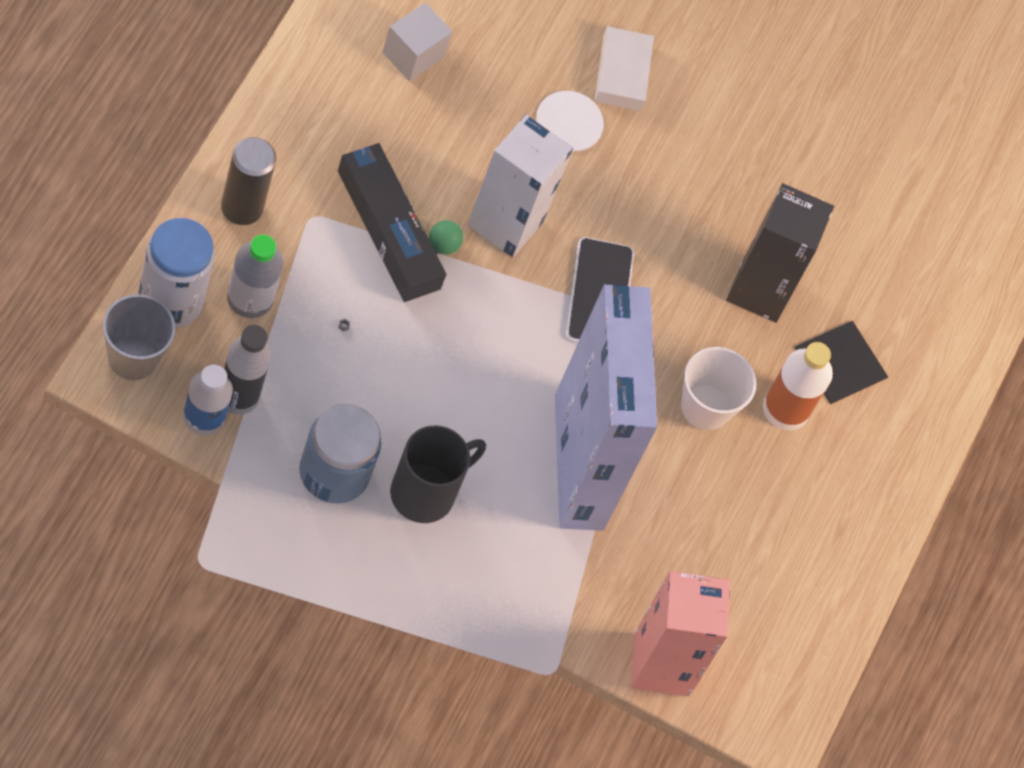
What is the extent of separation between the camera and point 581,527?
4299mm

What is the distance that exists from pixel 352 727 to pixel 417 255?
87.3 centimetres

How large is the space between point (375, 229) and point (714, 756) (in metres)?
0.765

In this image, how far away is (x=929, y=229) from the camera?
4.581 metres

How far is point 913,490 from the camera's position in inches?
173.71

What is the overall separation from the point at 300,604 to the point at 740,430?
89.3cm

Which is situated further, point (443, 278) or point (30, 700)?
point (30, 700)

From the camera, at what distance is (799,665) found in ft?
14.045

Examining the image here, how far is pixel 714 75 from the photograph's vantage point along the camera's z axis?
462.2cm

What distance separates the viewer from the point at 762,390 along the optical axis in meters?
4.434

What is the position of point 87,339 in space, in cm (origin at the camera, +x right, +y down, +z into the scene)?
(-50.7, -5.3, 429.6)

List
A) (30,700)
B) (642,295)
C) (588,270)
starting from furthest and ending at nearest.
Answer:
(30,700) > (588,270) > (642,295)

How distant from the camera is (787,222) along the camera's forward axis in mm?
4317

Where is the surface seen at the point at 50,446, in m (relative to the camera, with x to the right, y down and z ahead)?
(-0.651, 0.088, 5.073)

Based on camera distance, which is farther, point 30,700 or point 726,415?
point 30,700

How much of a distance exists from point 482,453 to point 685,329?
34.8 cm

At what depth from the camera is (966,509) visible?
17.383 ft
